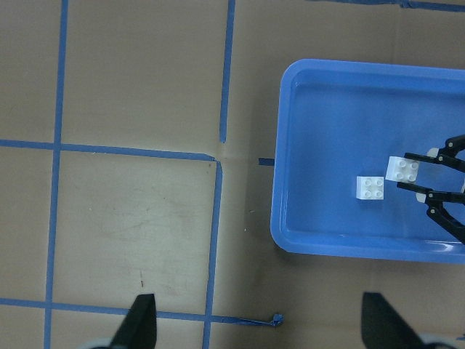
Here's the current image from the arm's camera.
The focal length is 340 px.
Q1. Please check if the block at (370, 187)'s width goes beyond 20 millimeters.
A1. yes

